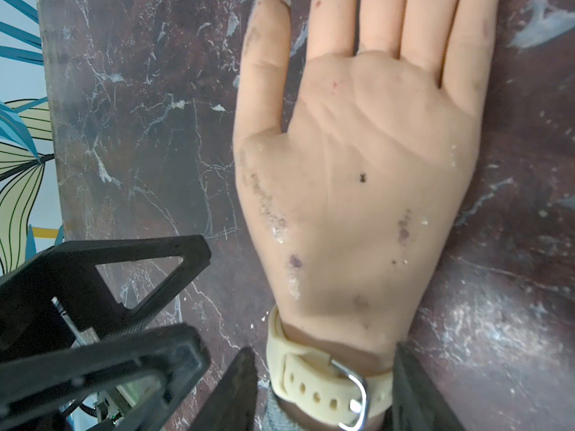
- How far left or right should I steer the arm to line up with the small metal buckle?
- 1.2 cm right to line up with the small metal buckle.
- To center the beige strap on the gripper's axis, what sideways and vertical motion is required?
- Correction is 0.5 cm left and 1.8 cm down.
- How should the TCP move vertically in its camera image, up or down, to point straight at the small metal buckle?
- The answer is down.
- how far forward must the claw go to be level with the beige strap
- 0.6 cm.
